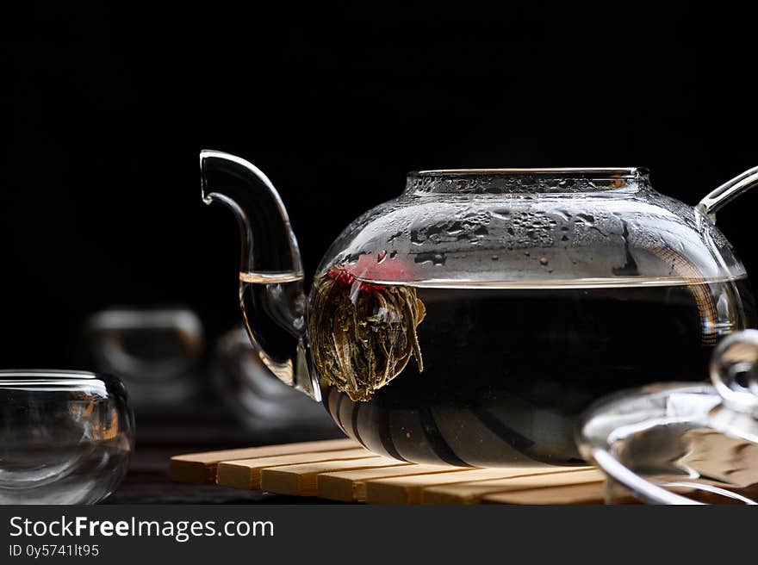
**would the small glass cup at 149,353 be more than 20 centimeters across**
No.

**Could you tell me how long the teapot spout at 264,265 is in the real world?**
8.2 centimeters.

**How long is the teapot rim please?**
7.2 centimeters.

**I need to know which is nearer the camera, the bamboo mat or the small glass cup at 149,353.**
The bamboo mat.

